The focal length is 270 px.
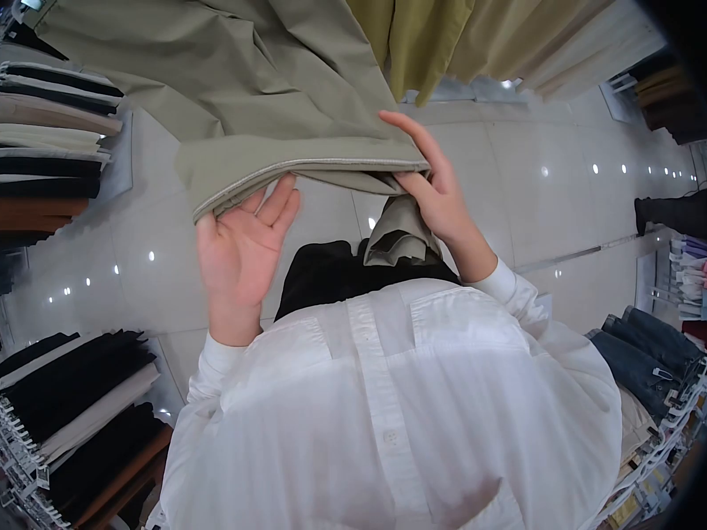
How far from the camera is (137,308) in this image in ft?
5.218

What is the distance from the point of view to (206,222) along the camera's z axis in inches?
7.82

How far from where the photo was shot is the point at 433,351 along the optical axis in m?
0.176

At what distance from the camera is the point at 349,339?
20.0 cm

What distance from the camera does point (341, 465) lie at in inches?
5.32

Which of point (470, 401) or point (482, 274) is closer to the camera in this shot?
point (470, 401)

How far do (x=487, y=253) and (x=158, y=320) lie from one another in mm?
1994

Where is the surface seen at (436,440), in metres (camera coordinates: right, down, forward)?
(0.054, 0.107, 0.137)

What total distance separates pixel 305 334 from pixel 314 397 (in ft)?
0.158

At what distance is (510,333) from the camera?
0.600ft

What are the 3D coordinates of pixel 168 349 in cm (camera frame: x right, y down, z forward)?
(-126.7, 58.7, 149.3)

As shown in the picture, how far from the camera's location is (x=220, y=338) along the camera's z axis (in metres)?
0.251

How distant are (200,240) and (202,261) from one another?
0.018 m

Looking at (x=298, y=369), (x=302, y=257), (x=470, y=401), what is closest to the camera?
(x=470, y=401)

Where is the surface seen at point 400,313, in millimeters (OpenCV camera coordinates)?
(37, 38, 209)

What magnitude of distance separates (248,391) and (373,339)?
105 mm

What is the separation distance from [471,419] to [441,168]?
0.658 ft

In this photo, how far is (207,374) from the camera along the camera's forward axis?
0.273 meters

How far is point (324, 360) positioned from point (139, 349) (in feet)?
5.680

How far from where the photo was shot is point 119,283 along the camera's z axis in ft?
5.060

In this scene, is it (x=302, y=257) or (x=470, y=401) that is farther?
(x=302, y=257)

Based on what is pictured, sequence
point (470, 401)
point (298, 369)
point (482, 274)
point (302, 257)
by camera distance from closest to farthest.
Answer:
point (470, 401)
point (298, 369)
point (482, 274)
point (302, 257)
